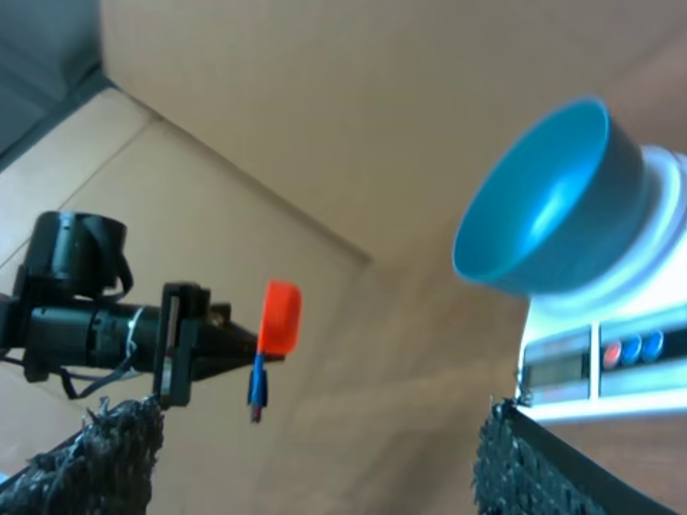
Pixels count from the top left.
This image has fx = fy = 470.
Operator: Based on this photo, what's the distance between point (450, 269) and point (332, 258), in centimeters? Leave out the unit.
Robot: 49.2
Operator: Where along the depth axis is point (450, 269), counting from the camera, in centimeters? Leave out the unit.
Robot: 68.4
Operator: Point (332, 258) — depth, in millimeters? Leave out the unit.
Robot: 1140
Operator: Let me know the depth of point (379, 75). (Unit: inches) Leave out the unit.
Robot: 27.5
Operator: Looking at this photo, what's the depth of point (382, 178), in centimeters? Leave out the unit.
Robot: 87.2
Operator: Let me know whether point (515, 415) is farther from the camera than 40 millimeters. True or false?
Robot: True
